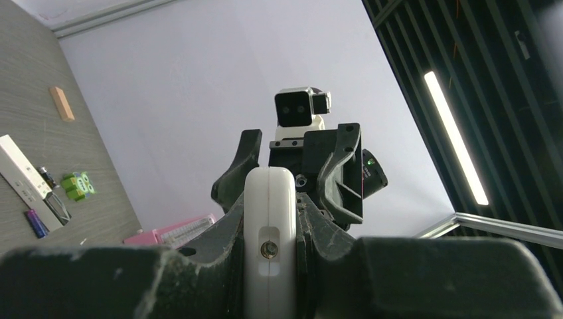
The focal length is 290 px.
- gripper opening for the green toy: 5.1 centimeters
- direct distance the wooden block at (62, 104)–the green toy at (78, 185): 21.3 centimeters
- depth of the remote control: 8.7 centimeters
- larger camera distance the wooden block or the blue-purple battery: The wooden block
